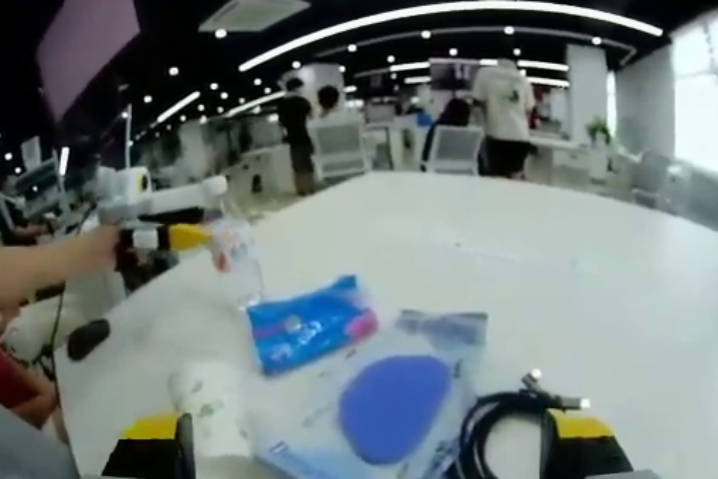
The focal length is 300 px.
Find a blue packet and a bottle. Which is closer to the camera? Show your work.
Blue packet: at (296, 330), depth ≈ 30.3 cm
Bottle: at (237, 264), depth ≈ 34.5 cm
Compare the depths: 30.3 < 34.5
Closer to the camera: blue packet
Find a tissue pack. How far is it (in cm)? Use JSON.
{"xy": [373, 440], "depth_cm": 19.3}
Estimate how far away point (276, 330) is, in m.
0.30
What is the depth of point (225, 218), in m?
0.33
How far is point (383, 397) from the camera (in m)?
0.23
